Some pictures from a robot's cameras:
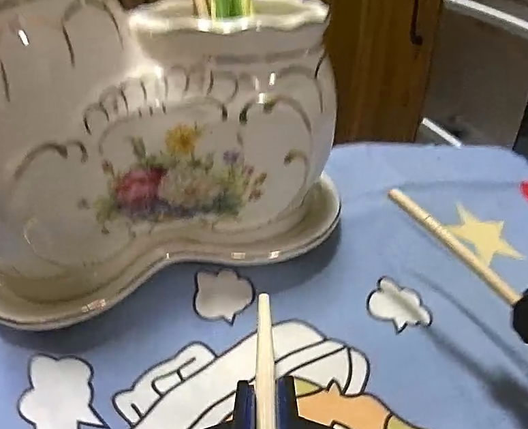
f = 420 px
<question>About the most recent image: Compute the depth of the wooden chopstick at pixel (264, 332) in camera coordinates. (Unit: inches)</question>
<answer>6</answer>
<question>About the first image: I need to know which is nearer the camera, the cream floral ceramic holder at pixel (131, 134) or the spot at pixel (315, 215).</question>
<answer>cream floral ceramic holder at pixel (131, 134)</answer>
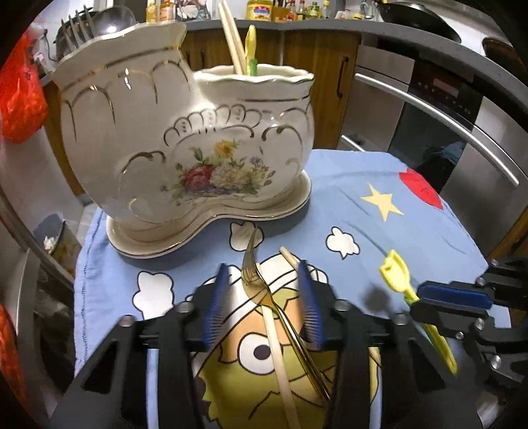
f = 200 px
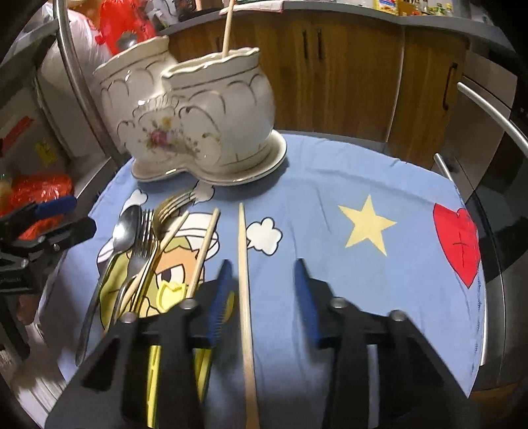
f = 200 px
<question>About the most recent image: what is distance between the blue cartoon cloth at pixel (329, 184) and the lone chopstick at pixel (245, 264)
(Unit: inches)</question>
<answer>4</answer>
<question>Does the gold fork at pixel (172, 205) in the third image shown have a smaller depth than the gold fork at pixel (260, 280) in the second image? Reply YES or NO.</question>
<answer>NO</answer>
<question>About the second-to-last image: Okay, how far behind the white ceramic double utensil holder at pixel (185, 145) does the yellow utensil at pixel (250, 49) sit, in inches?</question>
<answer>1</answer>
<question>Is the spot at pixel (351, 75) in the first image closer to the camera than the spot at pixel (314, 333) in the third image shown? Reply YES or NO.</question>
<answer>NO</answer>
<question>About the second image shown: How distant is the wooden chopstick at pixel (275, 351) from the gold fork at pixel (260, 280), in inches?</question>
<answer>2</answer>
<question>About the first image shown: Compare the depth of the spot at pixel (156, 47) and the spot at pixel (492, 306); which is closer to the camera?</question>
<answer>spot at pixel (156, 47)</answer>
